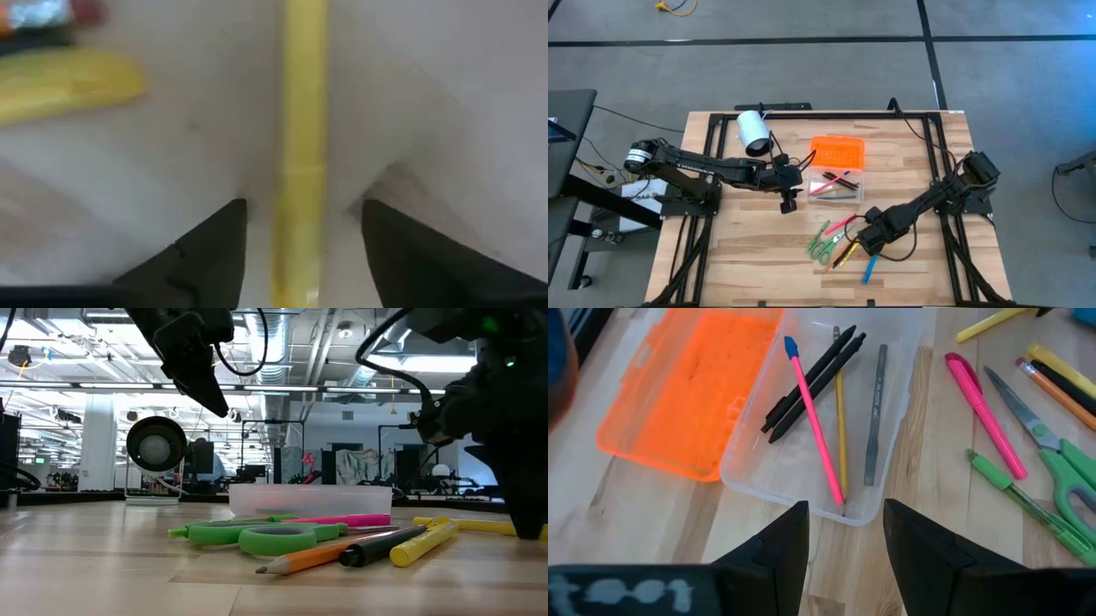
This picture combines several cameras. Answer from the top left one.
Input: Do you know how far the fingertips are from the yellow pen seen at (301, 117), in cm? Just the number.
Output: 3.0
